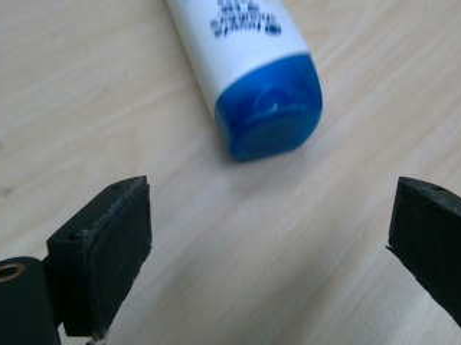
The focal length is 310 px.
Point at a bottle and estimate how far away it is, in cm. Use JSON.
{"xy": [244, 43], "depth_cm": 13.5}
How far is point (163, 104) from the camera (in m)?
0.163
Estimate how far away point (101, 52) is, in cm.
17.9
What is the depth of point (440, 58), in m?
0.190
